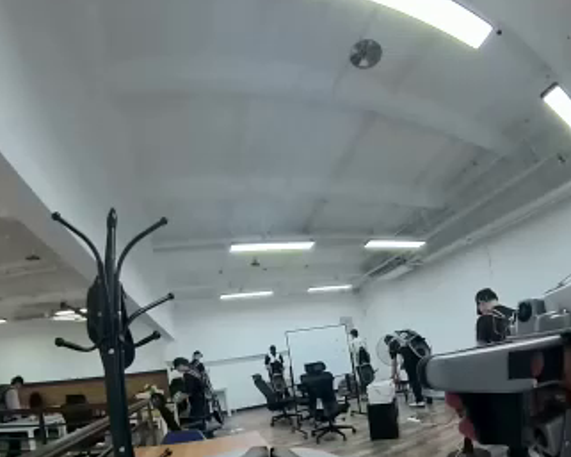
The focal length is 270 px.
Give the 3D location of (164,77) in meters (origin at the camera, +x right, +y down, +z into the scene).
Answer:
(-1.007, -1.380, 2.242)

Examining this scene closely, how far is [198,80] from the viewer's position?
7.783 ft

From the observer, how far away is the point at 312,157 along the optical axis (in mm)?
3505

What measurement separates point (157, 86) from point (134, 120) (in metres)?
0.427

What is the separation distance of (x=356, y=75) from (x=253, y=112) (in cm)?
107.1

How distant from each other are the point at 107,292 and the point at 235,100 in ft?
8.229

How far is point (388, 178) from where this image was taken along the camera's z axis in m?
4.078

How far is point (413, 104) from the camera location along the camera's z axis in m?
2.999

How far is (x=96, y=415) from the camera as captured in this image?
7.699 ft

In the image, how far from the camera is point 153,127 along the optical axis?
8.594 feet

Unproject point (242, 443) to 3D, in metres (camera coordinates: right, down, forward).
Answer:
(-0.263, 1.327, 1.296)

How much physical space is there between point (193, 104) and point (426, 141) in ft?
9.381

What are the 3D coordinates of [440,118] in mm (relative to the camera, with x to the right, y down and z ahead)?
(1864, -1442, 3184)

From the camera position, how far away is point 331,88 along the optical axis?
273.2 centimetres

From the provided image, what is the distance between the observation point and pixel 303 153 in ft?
11.293

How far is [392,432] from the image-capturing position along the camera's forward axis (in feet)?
8.464

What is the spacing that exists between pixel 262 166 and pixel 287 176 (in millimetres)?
408

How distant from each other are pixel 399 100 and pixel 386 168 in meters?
1.113
